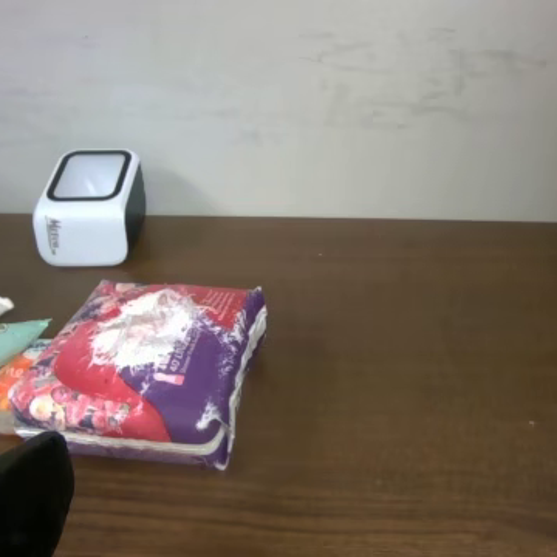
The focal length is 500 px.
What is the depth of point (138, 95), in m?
0.558
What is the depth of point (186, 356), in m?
0.294
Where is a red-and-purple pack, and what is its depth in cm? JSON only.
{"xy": [129, 386], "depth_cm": 27.4}
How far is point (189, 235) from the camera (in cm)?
57.9
